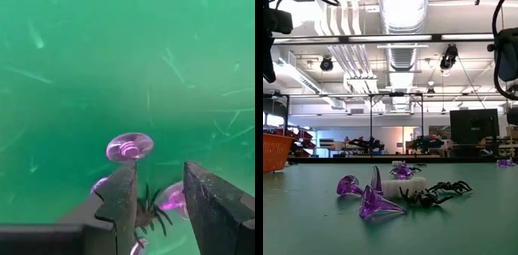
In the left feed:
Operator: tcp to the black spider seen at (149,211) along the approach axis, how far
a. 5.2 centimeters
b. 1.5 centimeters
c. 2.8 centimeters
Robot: b. 1.5 centimeters
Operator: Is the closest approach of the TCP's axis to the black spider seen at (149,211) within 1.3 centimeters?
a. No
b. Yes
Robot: a. No
